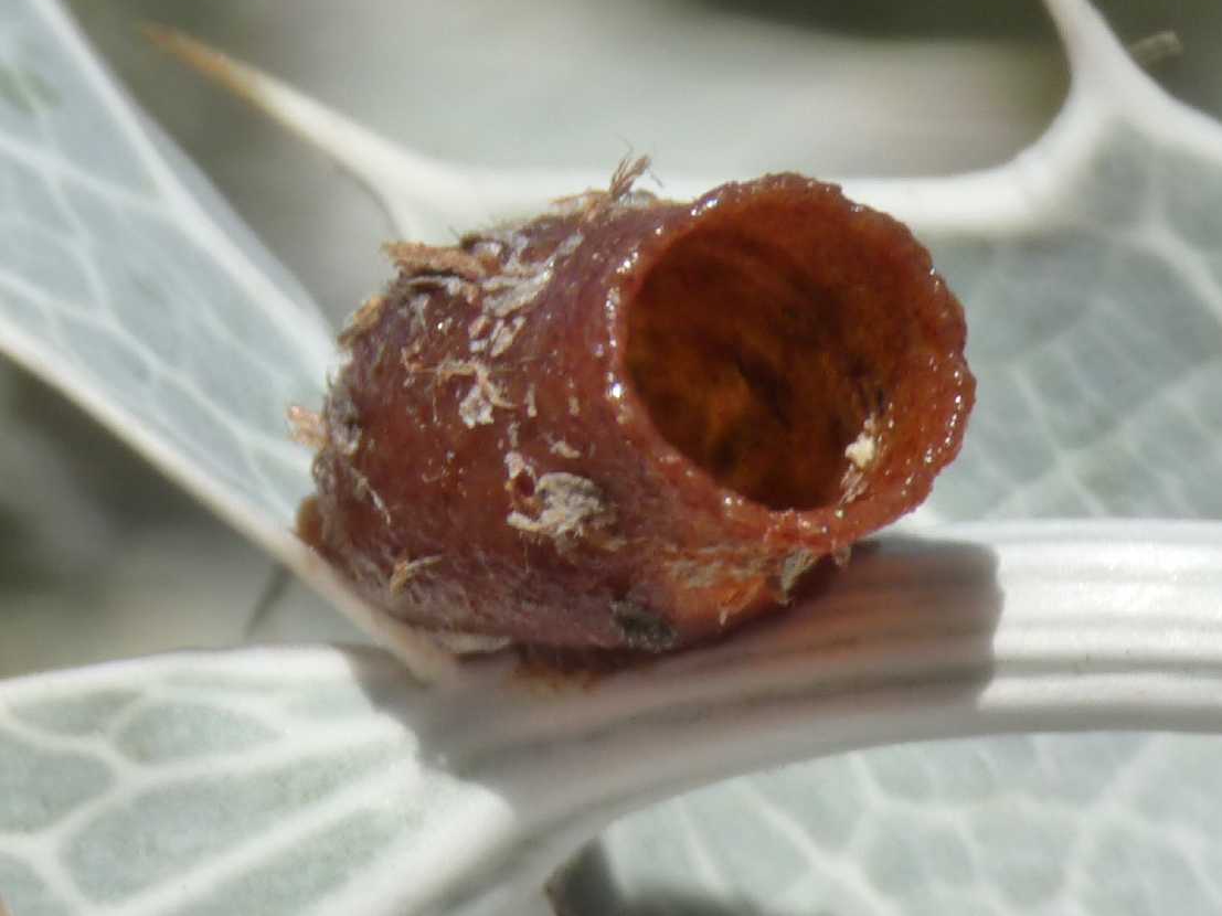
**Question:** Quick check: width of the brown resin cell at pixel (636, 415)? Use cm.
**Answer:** 0.7 cm

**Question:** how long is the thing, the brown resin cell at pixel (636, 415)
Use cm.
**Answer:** 1.0 cm

